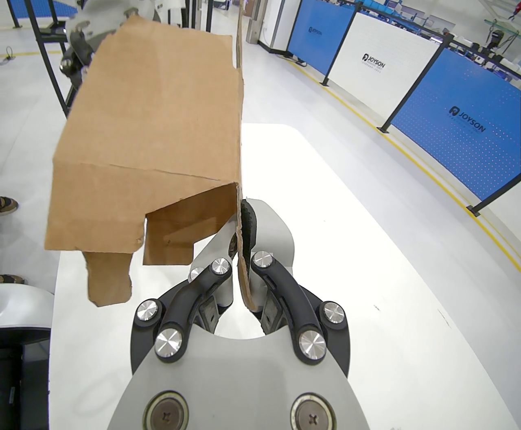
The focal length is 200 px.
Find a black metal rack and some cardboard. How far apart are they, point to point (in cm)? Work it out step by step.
Black metal rack: at (53, 33), depth ≈ 94.2 cm
Cardboard: at (149, 143), depth ≈ 7.8 cm
Gap in the image plane ≈ 137.5 cm
Depth gap = 94.2 − 7.8 = 86.4 cm
Total distance = √(gap in the image plane² + depth gap²) = √(137.5² + 86.4²) = 162.4 cm
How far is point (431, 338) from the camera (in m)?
0.298
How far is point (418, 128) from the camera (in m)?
2.226
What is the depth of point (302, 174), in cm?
49.1
